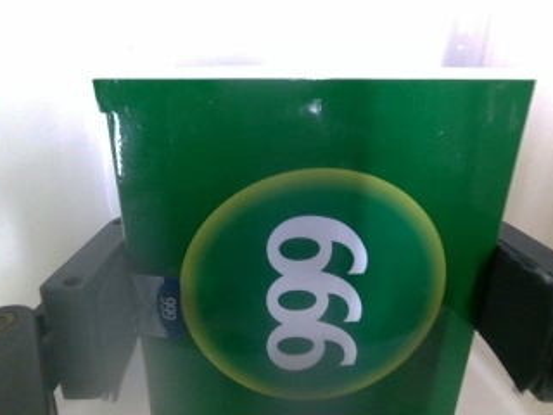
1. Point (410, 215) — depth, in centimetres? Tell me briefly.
It's roughly 7.2 cm from the lens.
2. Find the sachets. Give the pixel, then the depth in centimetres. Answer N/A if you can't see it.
N/A
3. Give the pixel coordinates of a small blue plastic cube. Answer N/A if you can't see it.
N/A
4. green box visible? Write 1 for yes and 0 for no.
1
